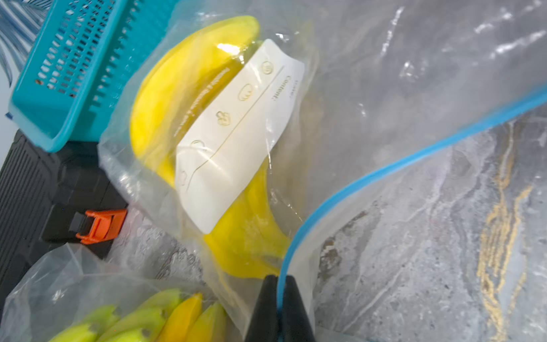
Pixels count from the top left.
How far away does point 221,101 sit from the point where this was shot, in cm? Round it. Looks like 15 cm.
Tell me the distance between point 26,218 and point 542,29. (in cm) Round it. My estimate is 52 cm.
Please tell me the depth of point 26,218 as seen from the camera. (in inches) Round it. About 11 in from the camera.
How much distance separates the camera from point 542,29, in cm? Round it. About 14 cm.
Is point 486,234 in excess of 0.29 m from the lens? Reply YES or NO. NO
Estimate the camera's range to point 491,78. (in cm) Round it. 15 cm.
